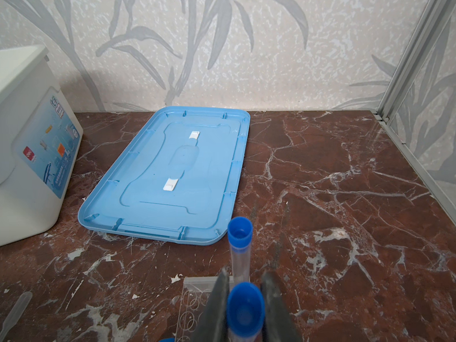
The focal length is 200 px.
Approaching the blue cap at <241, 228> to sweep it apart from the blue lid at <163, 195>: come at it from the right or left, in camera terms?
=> Left.
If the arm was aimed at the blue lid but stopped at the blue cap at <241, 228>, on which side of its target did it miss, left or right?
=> Right.
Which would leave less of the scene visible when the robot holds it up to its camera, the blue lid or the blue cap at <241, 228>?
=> The blue lid.
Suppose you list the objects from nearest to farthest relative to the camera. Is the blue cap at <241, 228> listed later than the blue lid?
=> No.
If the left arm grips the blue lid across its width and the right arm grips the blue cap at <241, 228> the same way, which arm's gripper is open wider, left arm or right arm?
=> Left arm.
